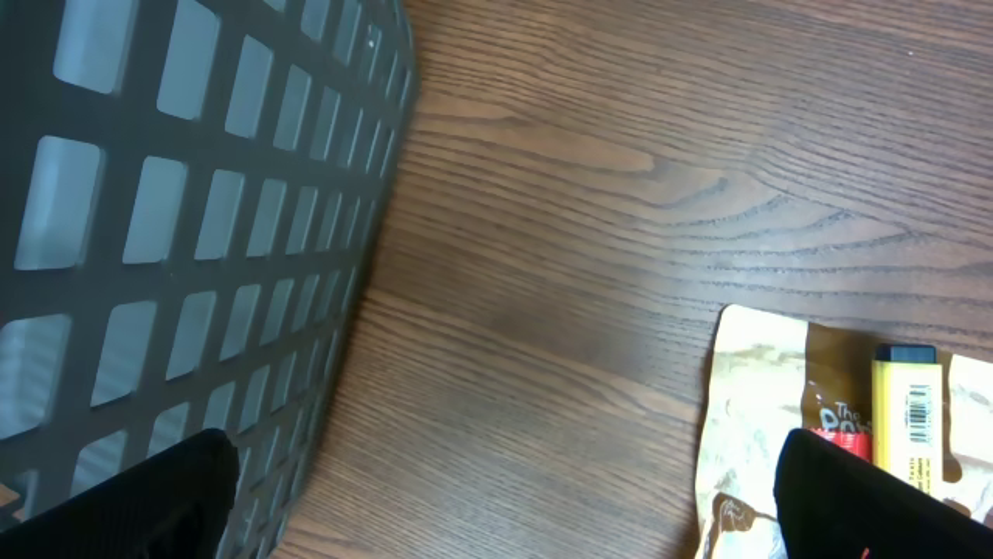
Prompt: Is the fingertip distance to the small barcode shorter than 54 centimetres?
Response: yes

